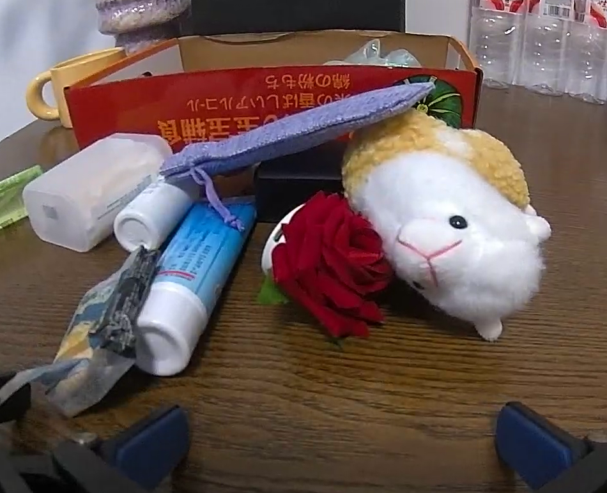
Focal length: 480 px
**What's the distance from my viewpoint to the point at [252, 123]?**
Roughly 34 cm from the viewpoint.

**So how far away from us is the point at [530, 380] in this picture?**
I'd estimate 16 cm.

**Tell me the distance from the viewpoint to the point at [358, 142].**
Estimated at 21 cm.

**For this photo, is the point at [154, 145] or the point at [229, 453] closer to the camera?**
I'd say the point at [229, 453].

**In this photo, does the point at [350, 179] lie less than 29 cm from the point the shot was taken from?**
yes

